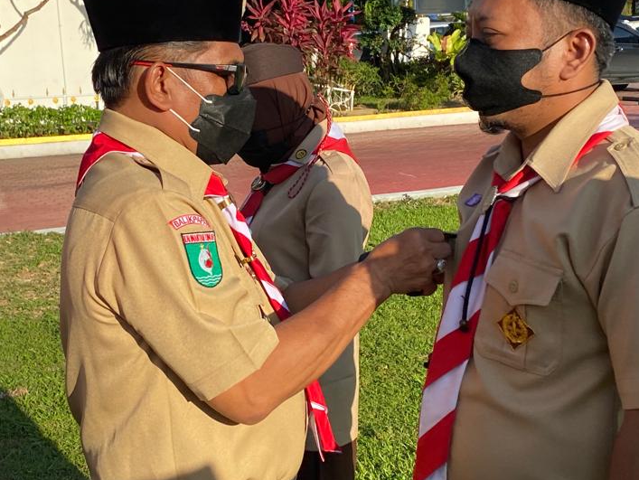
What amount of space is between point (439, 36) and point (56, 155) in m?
9.53

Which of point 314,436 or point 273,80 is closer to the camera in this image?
point 314,436

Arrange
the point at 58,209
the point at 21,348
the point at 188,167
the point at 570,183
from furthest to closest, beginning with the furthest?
the point at 58,209
the point at 21,348
the point at 188,167
the point at 570,183

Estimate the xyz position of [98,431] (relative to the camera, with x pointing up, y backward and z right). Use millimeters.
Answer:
(-438, -2255, -506)

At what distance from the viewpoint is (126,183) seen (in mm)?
2210

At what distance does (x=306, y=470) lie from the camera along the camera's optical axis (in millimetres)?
3322

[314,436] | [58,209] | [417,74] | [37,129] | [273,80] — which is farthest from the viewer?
[417,74]

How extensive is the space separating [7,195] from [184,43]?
10.0m

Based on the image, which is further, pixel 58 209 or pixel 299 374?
pixel 58 209

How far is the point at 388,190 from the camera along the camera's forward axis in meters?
11.4

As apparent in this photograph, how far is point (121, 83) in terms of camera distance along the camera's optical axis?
247cm

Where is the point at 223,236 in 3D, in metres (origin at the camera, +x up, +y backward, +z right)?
(0.01, -2.42, -0.24)

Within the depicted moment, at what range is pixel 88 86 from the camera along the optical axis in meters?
17.7

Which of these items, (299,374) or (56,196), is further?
(56,196)

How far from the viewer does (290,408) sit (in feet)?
8.15

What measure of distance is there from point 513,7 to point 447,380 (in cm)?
83

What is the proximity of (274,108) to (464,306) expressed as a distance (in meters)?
1.51

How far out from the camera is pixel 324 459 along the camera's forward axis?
324 centimetres

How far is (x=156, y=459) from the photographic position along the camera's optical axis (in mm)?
2216

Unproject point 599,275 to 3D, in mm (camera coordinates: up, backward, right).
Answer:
(-67, -1897, 535)

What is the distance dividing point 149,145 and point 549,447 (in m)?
1.15

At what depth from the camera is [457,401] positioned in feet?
7.16

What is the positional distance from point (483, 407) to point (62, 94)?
640 inches
